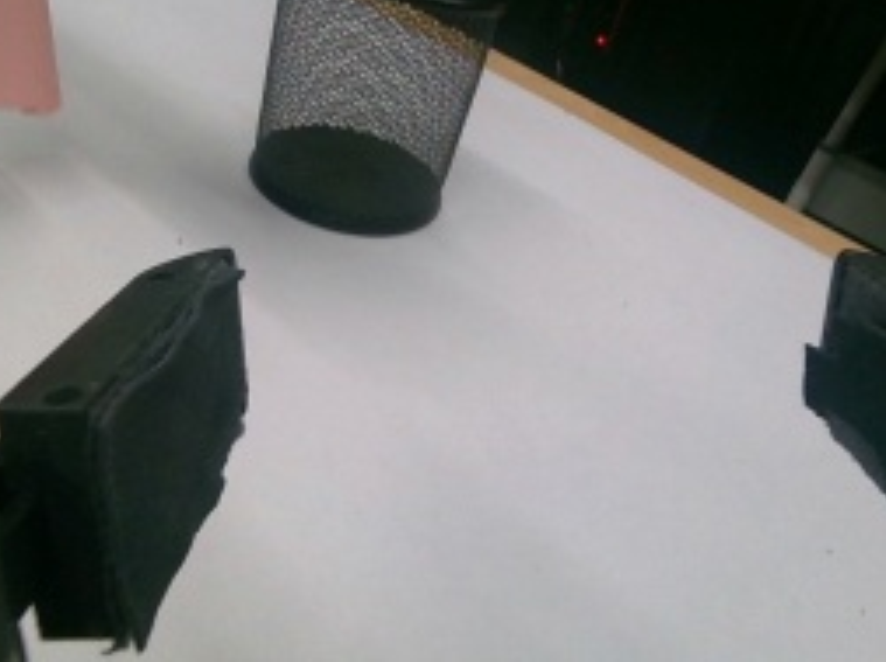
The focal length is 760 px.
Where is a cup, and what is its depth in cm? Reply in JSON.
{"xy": [390, 5], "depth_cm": 25.8}
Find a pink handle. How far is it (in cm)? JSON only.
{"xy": [5, 26], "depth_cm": 23.0}
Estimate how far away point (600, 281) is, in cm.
32.4
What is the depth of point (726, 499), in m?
0.234
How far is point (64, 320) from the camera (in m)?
0.220
